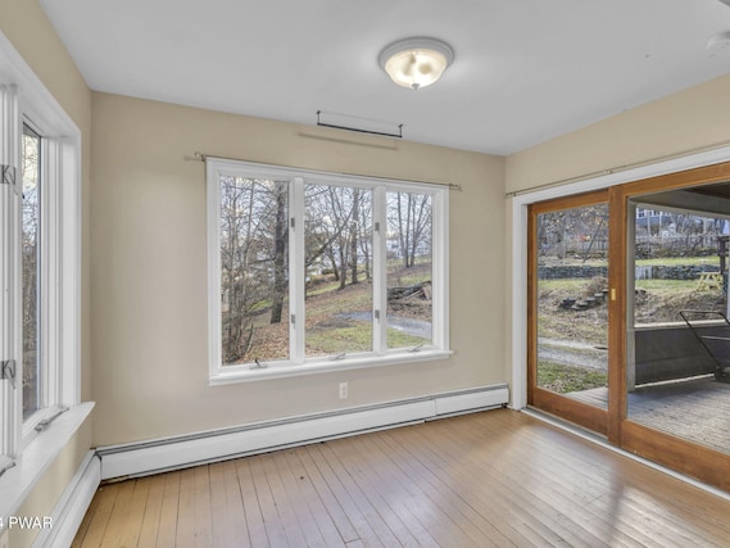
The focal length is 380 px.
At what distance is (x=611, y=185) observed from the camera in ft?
9.66

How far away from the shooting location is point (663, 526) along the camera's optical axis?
79.9 inches

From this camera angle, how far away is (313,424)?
9.97ft

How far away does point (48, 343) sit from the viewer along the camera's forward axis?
209 cm

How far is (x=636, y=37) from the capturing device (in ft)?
6.26

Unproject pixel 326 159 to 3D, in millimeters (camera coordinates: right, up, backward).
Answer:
(-313, 931, -3113)

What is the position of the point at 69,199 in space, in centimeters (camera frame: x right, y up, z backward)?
(-167, 42, -217)

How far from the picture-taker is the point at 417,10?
5.66 feet

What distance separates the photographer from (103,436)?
2.49 m

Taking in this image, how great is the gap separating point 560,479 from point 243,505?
2013 mm

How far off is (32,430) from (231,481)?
3.79 feet

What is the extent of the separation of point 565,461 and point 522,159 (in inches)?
104

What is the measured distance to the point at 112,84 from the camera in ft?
7.81

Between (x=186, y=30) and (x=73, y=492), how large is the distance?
8.05 ft

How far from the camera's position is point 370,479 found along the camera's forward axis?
8.29ft

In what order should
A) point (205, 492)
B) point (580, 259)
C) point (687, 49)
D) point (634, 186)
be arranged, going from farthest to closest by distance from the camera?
point (580, 259), point (634, 186), point (205, 492), point (687, 49)

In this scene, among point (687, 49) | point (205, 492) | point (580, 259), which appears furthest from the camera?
point (580, 259)

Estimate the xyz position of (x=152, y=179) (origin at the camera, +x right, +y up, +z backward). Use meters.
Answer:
(-1.45, 0.65, -2.61)

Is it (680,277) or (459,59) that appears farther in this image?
(680,277)

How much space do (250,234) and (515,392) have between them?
292cm

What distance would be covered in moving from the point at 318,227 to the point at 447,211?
1246 mm

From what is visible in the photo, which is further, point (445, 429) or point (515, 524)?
point (445, 429)

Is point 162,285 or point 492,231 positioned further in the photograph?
point 492,231
